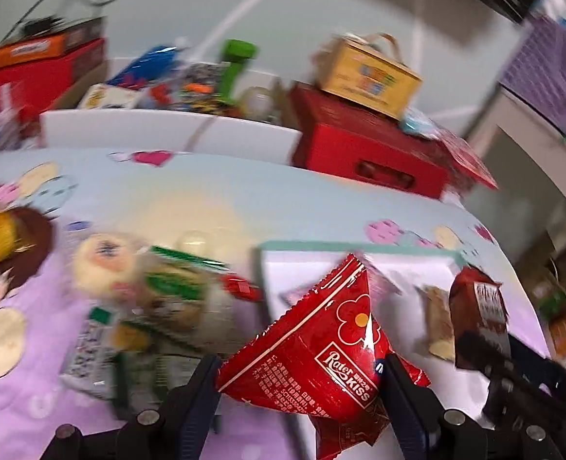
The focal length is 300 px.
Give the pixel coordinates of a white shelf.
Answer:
(563,156)

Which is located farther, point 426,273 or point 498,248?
point 498,248

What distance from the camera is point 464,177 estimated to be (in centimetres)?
69.0

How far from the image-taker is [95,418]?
147mm

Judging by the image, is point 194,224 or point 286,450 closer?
point 286,450

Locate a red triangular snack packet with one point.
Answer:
(322, 351)

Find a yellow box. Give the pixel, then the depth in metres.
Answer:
[367, 75], 0.581 metres

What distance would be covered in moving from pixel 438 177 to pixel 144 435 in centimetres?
67.2

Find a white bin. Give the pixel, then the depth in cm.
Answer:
[163,131], 39.7 cm

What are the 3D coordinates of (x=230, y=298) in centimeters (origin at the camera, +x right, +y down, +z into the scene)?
(-4.4, 5.7, 24.5)

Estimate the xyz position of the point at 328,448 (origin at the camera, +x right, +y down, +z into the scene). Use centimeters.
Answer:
(1.9, 9.3, 10.2)

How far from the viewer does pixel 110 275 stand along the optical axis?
0.639 ft

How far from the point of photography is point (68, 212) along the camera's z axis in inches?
10.27

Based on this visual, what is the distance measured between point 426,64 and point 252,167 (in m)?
0.607

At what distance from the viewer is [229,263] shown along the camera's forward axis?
28.3cm

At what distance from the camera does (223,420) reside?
17.9cm

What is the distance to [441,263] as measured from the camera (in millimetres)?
384

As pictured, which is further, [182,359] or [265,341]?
[182,359]

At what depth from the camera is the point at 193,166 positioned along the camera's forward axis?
1.219 feet

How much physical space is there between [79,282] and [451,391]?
1.181 feet

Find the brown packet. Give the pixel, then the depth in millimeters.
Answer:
[479, 308], 172 millimeters

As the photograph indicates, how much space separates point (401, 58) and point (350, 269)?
70.3 centimetres
